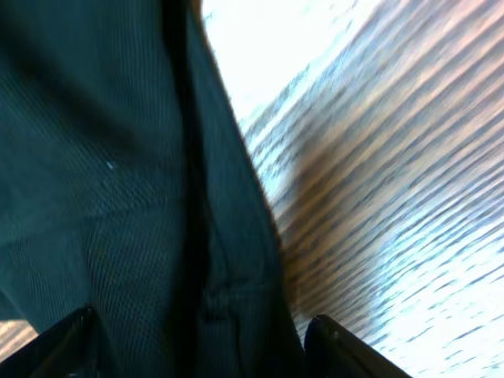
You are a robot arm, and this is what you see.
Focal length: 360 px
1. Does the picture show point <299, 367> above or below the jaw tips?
below
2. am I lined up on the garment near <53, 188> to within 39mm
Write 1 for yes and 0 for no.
0
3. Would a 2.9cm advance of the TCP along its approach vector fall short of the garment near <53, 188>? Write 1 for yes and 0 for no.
0
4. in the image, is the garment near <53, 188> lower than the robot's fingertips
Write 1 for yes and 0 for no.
0
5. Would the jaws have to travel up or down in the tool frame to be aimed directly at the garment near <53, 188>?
up
